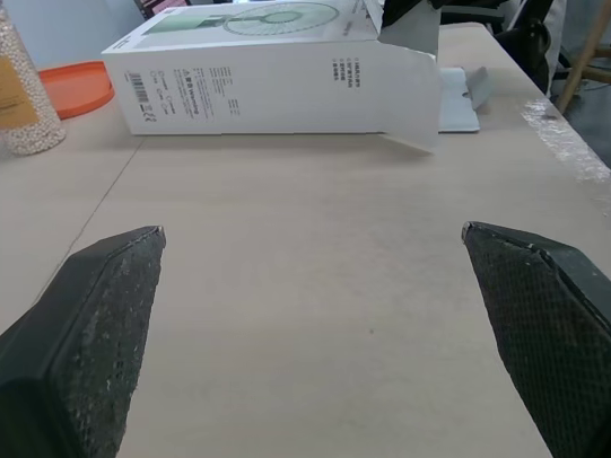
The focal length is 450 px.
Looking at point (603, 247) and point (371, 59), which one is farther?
point (371, 59)

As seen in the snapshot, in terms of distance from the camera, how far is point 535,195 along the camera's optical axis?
0.304 metres

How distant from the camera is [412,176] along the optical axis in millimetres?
334

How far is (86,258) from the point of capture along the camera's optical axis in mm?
73

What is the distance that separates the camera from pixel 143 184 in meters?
0.360

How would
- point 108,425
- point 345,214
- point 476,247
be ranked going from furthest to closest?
point 345,214 → point 476,247 → point 108,425

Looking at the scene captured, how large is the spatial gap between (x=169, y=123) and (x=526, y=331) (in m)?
0.407

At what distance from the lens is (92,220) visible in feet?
1.080

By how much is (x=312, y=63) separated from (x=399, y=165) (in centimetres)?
11.6

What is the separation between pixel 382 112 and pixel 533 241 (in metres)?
0.318

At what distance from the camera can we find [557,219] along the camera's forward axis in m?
0.283

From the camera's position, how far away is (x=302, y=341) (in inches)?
8.91

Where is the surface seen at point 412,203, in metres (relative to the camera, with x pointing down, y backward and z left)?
(-0.018, -0.308, -0.074)

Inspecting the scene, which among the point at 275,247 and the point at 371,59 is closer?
the point at 275,247

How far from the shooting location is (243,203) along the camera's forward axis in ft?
1.072

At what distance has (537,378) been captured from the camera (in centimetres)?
7.7

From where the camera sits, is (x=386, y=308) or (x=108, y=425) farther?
(x=386, y=308)

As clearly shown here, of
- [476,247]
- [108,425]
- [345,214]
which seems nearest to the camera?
[108,425]

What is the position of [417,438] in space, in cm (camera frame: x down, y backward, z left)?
(8.5, -18.3, -4.5)

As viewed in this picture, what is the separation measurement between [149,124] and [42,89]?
0.108m

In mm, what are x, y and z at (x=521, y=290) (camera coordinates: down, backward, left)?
(11, -80, -38)

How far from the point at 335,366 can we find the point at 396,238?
3.91 inches

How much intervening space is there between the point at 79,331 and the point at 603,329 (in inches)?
2.85
